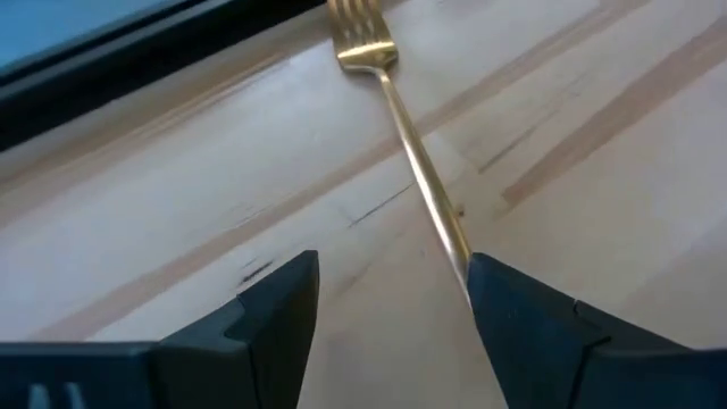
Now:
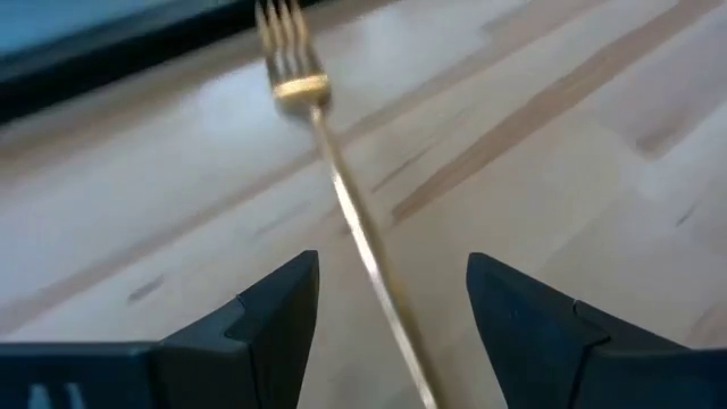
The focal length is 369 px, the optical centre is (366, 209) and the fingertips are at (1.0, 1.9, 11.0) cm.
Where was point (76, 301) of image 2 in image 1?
[181, 287]
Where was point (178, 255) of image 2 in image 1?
[282, 237]
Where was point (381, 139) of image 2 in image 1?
[480, 115]
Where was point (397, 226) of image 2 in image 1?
[509, 212]
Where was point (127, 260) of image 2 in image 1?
[231, 244]
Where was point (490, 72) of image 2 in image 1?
[597, 40]
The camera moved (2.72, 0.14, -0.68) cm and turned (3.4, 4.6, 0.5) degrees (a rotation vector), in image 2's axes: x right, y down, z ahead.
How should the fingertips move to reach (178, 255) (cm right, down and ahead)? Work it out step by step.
Same point in image 1: (282, 237)
Lens distortion: small
Without the rotation = (282, 237) rotated by (-3.4, -4.6, -0.5) degrees = (250, 261)
Disparity in x = 250 − 178 = 72 px
Pixels from centre = 250 − 366 = -116 px
Depth = (focal length × move right − pixels from centre × move ahead) ÷ disparity = (369 × 2.72 − (-116) × (-0.68)) ÷ 72 = (1003.68 − 78.88) ÷ 72 = 924.8 ÷ 72 = 12.8 cm
Right of the camera = (x − centre x) × depth ÷ focal length = (178 − 366) × 12.8 ÷ 369 = -6.5 cm
Down from the camera = (y − centre y) × depth ÷ focal length = (255 − 209) × 12.8 ÷ 369 = 1.6 cm
Offset = (right, down, depth) − fingertips = (-6.5, 1.6, 12.8) − (1.0, 1.9, 11.0) = (-7.5, -0.3, 1.8) cm
Is that point where the fingertips would close? no
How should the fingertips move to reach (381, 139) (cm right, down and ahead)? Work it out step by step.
Same point in image 1: (480, 115)
Lens distortion: small
Without the rotation = (480, 115) rotated by (-3.4, -4.6, -0.5) degrees = (446, 139)
Disparity in x = 446 − 381 = 65 px
Pixels from centre = 446 − 366 = 80 px
Depth = (focal length × move right − pixels from centre × move ahead) ÷ disparity = (369 × 2.72 − 80 × (-0.68)) ÷ 65 = (1003.68 − (-54.4)) ÷ 65 = 1058.08 ÷ 65 = 16.3 cm
Right of the camera = (x − centre x) × depth ÷ focal length = (381 − 366) × 16.3 ÷ 369 = 0.7 cm
Down from the camera = (y − centre y) × depth ÷ focal length = (139 − 209) × 16.3 ÷ 369 = -3.1 cm
Offset = (right, down, depth) − fingertips = (0.7, -3.1, 16.3) − (1.0, 1.9, 11.0) = (-0.3, -5.0, 5.3) cm
Is that point where the fingertips would close? no
